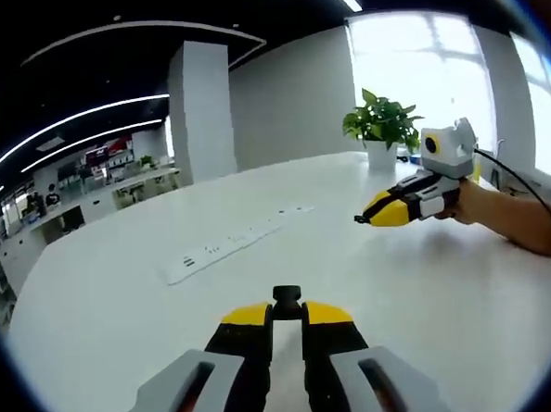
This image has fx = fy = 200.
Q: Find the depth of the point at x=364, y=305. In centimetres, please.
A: Around 15.1 centimetres.
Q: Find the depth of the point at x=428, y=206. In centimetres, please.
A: Around 17.6 centimetres.
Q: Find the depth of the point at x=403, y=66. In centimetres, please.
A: Around 146.2 centimetres.
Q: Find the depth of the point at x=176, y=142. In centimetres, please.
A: Around 228.6 centimetres.
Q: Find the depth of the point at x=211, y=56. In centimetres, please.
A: Around 210.2 centimetres.
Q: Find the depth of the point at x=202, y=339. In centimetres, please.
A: Around 13.3 centimetres.
